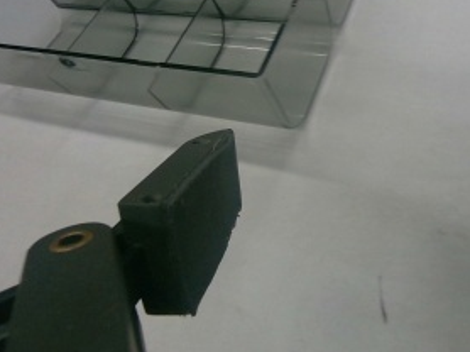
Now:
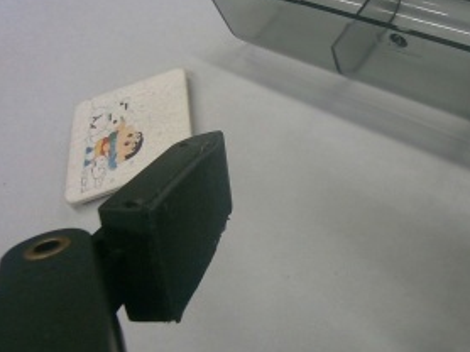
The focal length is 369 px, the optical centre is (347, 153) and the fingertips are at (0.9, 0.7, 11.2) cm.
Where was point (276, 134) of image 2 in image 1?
[33, 157]
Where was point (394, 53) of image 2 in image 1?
[74, 72]
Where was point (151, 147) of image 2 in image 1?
out of view
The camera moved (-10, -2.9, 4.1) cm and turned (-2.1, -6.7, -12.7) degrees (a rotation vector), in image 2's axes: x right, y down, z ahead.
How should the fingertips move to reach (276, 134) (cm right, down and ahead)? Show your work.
In image 1: (33, 157)
Lens distortion: small
With the camera's turn undone = (33, 157) rotated by (2.1, 6.7, 12.7) degrees = (107, 85)
Disparity in x = 107 - 276 = -169 px
Pixels from centre = 107 - 347 = -240 px
Depth = (focal length * move right - pixels from centre * move ahead) / disparity = (369 * (-10) - (-240) * 4.1) / (-169) = (-3690 - (-984)) / (-169) = -2706 / (-169) = 16.0 cm
Right of the camera = (x - centre x) * depth / focal length = (276 - 347) * 16.0 / 369 = -3.1 cm
Down from the camera = (y - centre y) * depth / focal length = (134 - 153) * 16.0 / 369 = -0.8 cm
From the fingertips = (right, down, depth) - fingertips = (-3.1, -0.8, 16.0) - (0.9, 0.7, 11.2) = (-4.0, -1.5, 4.8) cm
Between the fingers? no
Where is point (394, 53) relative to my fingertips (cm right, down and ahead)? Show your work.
In image 1: (74, 72)
Lens distortion: small
With the camera's turn undone = (74, 72) rotated by (2.1, 6.7, 12.7) degrees = (157, 14)
Disparity in x = 157 - 394 = -237 px
Pixels from centre = 157 - 347 = -190 px
Depth = (focal length * move right - pixels from centre * move ahead) / disparity = (369 * (-10) - (-190) * 4.1) / (-237) = (-3690 - (-779)) / (-237) = -2911 / (-237) = 12.3 cm
Right of the camera = (x - centre x) * depth / focal length = (394 - 347) * 12.3 / 369 = 1.6 cm
Down from the camera = (y - centre y) * depth / focal length = (53 - 153) * 12.3 / 369 = -3.3 cm
From the fingertips = (right, down, depth) - fingertips = (1.6, -3.3, 12.3) - (0.9, 0.7, 11.2) = (0.7, -4.0, 1.1) cm
Between the fingers? no
